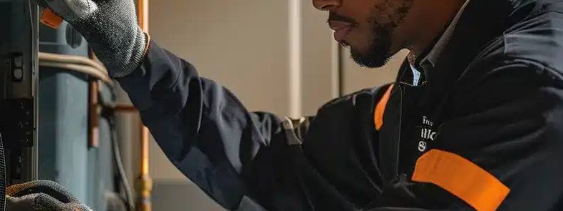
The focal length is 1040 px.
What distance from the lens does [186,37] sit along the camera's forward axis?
283 centimetres

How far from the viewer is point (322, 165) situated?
6.54 feet

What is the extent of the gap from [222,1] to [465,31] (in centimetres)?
135

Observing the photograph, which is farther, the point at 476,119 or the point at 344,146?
the point at 344,146

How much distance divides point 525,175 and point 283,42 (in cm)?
155

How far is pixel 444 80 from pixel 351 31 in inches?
8.4

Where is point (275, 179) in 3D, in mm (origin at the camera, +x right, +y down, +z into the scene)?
(-12, 143, 2002)

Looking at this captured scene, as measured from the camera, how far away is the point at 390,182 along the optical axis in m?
1.78

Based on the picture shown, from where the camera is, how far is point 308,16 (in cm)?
283

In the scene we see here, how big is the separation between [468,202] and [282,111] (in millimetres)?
1501

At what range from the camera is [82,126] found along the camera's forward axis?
2.29 m

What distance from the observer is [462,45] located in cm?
157

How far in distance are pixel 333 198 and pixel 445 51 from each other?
19.6 inches

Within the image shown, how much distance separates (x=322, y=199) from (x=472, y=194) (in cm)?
69

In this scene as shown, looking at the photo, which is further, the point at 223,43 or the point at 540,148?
the point at 223,43

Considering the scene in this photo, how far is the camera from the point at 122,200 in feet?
8.48

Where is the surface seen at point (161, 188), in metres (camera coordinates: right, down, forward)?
(-0.33, 0.23, 2.81)

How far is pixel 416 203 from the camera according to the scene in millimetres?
1341

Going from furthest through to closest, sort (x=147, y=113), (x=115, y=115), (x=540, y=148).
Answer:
1. (x=115, y=115)
2. (x=147, y=113)
3. (x=540, y=148)

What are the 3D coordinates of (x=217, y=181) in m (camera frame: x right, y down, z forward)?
(-0.12, 0.15, 1.97)

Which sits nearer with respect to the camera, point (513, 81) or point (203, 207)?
point (513, 81)

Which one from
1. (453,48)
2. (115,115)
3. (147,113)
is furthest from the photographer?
(115,115)

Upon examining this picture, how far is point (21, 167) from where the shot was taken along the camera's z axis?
166 centimetres
